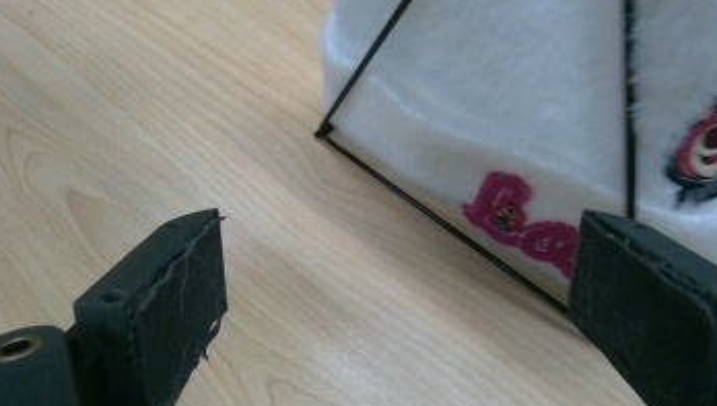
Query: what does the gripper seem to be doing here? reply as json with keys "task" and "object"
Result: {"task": "hanging up or taking down a cloth", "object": "fuzzy white cloth with pink embroidery"}
Query: Which is closest to the camera between point (211, 374) and point (101, 137)? Use a full sentence.
Result: From the camera's viewpoint, the closer of point (211, 374) and point (101, 137) is point (211, 374).
Query: Judge whether the spot located at (528, 71) lies more than 32 cm away from the camera. (yes/no)
Result: no
Query: is the camera less than 6 cm away from point (697, 36)
(yes/no)
Result: no
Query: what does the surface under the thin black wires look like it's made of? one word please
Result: wood
Query: Let me know the depth of point (668, 345). Tell me briefly.
Result: The z-distance from the camera to point (668, 345) is 7.2 cm.
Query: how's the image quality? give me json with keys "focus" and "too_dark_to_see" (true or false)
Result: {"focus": "a bit soft and blurry", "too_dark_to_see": false}
